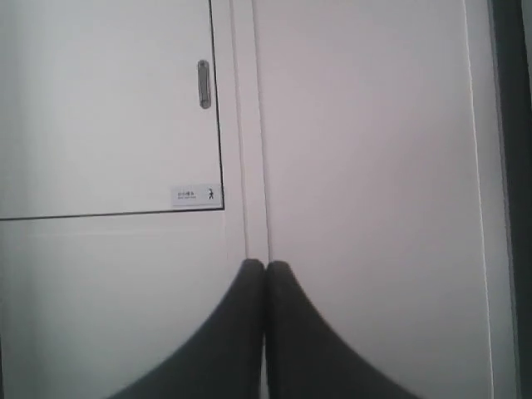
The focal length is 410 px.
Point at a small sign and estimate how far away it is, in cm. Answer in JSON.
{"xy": [196, 195], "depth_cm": 119.1}
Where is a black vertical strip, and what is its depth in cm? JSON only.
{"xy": [507, 12], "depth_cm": 97.0}
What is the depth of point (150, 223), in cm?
121.6
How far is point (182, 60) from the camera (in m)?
1.187
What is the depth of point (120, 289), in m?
1.233
